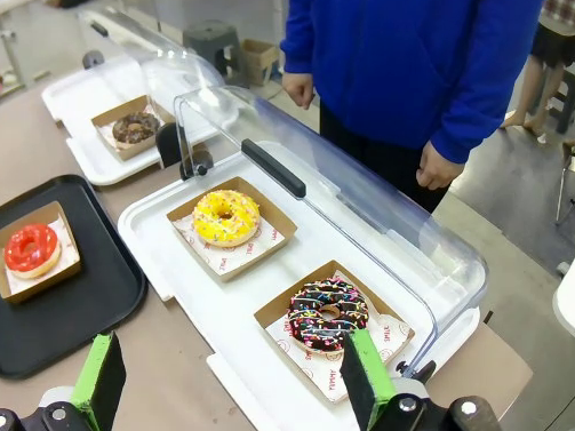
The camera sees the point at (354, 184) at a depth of 62.2 cm.
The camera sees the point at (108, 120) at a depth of 81.5 cm.
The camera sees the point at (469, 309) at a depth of 49.1 cm.
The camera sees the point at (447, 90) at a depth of 55.8 cm.
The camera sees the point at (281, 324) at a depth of 49.8 cm.
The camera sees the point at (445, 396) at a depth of 45.0 cm.
